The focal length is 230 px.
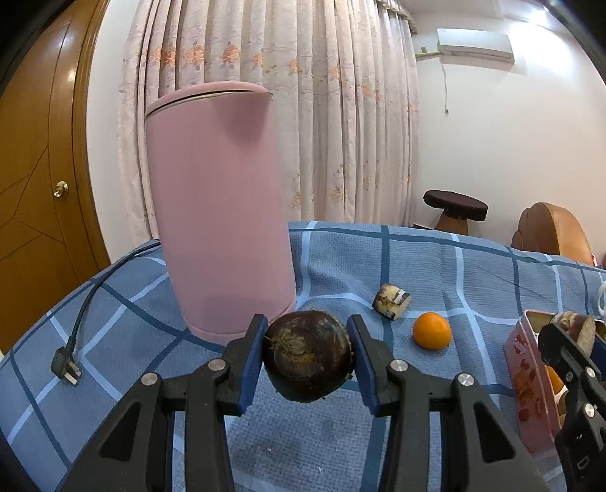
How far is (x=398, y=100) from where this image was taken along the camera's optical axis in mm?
1571

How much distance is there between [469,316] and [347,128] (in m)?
1.329

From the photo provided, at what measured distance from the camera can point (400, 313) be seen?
231 mm

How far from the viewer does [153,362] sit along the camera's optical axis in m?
0.177

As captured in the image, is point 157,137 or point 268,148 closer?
point 157,137

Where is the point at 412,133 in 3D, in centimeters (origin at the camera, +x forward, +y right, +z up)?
(184.4, 104.5, 124.0)

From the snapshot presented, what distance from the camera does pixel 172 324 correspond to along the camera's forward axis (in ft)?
0.752

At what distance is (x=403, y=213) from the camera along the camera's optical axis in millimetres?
2184

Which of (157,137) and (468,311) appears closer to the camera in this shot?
(157,137)

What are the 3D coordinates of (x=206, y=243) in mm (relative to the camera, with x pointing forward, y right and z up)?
(169, -76, 13)

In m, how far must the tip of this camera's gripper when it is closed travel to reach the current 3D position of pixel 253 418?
0.083

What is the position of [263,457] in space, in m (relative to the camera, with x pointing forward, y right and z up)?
(0.109, -0.027, -0.127)

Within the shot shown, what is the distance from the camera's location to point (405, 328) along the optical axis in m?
0.224

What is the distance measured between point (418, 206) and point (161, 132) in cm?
265.7

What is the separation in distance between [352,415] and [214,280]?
15.3 centimetres

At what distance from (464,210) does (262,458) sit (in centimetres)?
206.9

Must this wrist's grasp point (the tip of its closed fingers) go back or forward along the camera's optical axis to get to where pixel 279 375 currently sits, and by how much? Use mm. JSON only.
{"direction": "back", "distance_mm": 38}

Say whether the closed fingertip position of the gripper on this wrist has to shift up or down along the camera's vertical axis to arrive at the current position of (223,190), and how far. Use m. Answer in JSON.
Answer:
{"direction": "up", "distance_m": 0.086}

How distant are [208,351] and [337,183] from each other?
1.228 m

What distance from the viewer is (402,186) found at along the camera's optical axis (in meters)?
2.008

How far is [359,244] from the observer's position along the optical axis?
0.295 meters

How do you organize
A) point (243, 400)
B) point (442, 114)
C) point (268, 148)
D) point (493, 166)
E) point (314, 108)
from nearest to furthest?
point (243, 400)
point (268, 148)
point (314, 108)
point (493, 166)
point (442, 114)

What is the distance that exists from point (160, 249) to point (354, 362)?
39.8 cm

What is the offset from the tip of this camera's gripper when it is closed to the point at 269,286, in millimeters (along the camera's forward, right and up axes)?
(82, -32, 11)

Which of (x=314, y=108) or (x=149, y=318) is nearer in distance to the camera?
(x=149, y=318)

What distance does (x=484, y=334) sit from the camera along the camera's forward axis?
182 mm

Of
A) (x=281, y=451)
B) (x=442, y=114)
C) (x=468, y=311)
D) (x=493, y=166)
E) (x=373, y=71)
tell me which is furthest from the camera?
(x=442, y=114)
